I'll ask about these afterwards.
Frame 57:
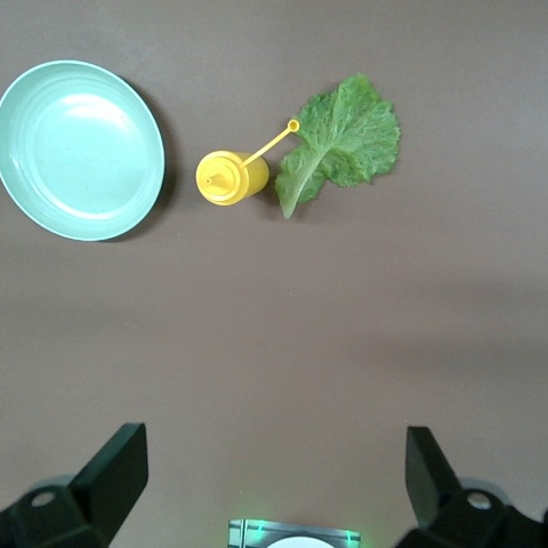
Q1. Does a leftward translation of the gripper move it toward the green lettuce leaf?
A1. no

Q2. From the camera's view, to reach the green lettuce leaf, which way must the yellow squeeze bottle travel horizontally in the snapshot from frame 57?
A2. right

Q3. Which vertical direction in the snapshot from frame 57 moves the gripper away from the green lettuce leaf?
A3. down

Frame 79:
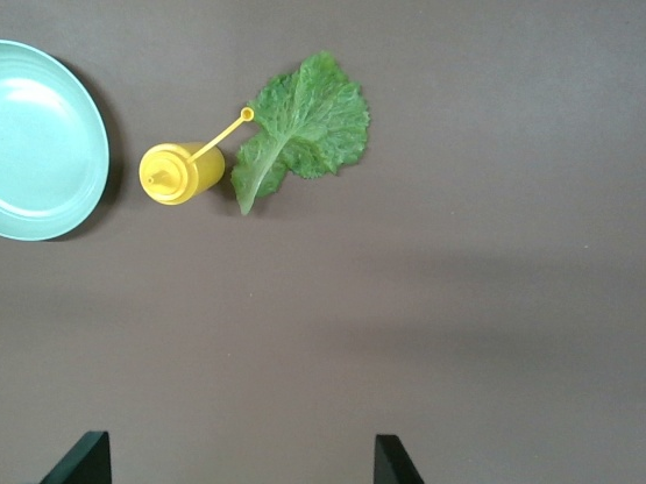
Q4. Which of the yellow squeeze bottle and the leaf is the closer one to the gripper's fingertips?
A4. the yellow squeeze bottle

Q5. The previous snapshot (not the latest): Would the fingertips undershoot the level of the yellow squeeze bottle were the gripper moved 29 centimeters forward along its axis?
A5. no

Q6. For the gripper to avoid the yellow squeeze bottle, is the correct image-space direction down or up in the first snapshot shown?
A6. down

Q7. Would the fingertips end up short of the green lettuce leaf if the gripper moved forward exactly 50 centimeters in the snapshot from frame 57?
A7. no

